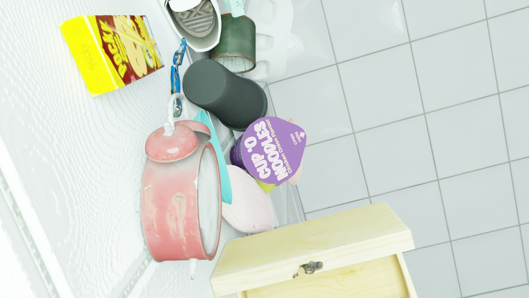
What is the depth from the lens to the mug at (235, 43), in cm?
69.4
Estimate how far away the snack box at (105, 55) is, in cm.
36.3
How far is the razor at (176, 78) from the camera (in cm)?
52.7
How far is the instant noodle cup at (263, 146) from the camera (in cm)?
73.5
